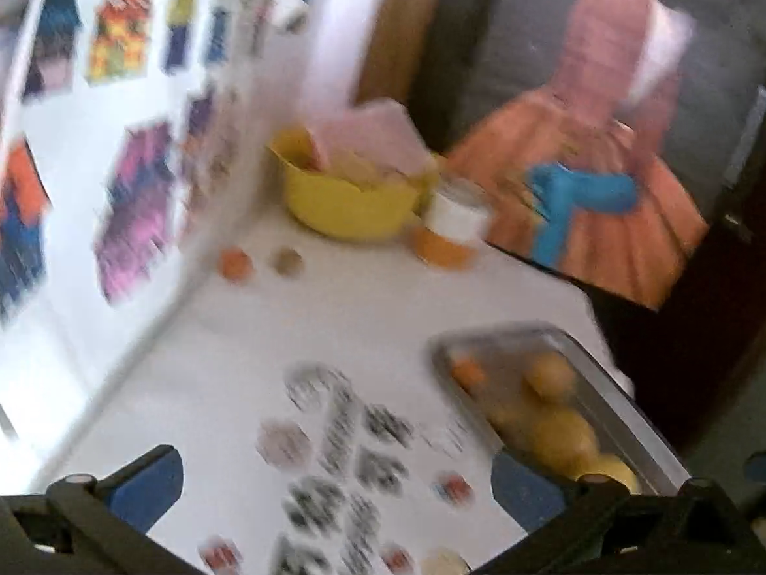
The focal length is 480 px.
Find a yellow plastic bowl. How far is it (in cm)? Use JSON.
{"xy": [345, 210], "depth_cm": 53.6}
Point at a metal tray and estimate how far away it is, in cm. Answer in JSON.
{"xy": [625, 432], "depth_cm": 42.3}
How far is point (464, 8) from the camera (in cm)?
69.7
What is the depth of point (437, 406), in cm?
40.3
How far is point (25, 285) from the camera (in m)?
0.19
